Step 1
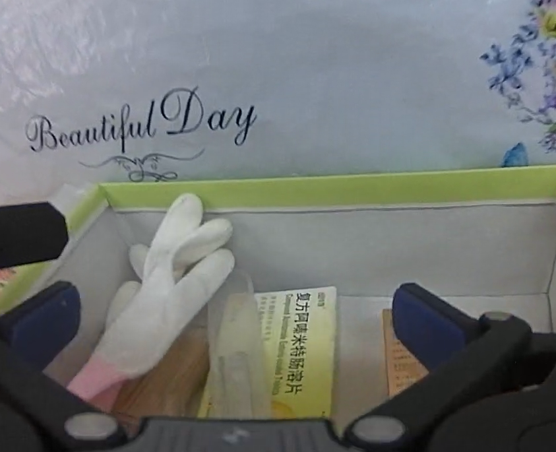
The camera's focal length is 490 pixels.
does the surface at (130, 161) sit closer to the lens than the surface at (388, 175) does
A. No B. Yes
A
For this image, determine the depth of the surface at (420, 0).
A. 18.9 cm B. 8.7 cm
A
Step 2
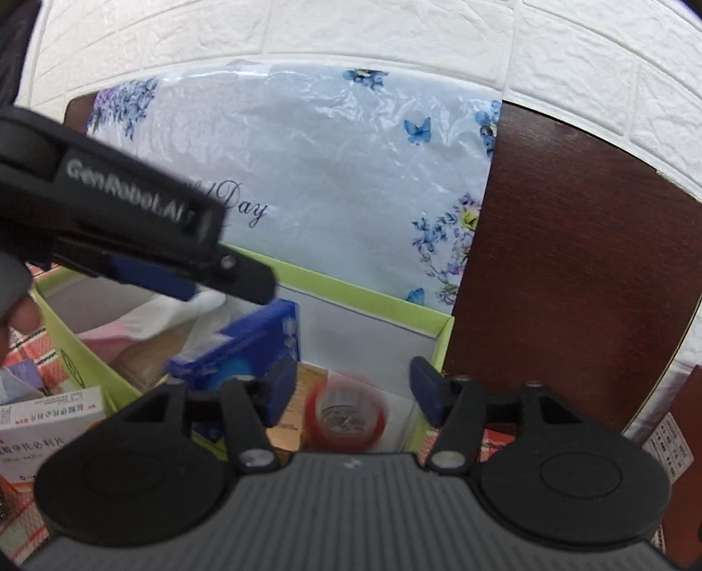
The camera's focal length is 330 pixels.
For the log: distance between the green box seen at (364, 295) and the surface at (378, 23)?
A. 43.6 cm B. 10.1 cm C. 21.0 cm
C
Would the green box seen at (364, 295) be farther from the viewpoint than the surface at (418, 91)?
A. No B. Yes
B
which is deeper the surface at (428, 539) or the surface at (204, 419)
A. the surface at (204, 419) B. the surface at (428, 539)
A
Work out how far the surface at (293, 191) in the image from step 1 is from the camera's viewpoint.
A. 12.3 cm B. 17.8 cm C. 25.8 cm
C
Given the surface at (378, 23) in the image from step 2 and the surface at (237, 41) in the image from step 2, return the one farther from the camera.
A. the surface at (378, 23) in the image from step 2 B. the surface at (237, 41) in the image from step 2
B
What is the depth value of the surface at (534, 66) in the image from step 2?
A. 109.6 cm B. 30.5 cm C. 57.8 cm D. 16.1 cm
D
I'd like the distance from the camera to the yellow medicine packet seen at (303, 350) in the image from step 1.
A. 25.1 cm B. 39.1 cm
A
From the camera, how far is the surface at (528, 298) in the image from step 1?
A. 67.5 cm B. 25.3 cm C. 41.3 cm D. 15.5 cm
B
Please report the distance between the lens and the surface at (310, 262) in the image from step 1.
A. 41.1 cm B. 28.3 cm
B
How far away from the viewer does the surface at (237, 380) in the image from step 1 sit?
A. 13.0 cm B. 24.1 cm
B
